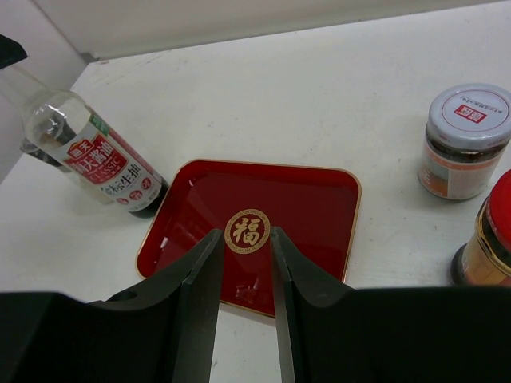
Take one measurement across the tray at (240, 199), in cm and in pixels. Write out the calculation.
Real size ≈ 16.5 cm
Edges: (232, 304), (262, 164)
Size in pixels = √((262 - 232)² + (304 - 164)²) = 143 px
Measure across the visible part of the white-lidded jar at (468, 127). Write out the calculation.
Real size ≈ 10.4 cm
Edges: (457, 199), (475, 84)
Size in pixels = √((475 - 457)² + (199 - 84)²) = 116 px
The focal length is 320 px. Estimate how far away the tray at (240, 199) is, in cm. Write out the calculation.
Distance from the camera = focal length × real size / size in pixels = 320 × 16.5 / 143 = 36.9 cm
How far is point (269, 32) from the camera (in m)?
0.57
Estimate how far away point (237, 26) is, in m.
0.61
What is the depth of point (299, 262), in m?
0.10
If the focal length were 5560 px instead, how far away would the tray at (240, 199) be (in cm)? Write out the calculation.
Distance from the camera = focal length × real size / size in pixels = 5560 × 16.5 / 143 = 641.5 cm
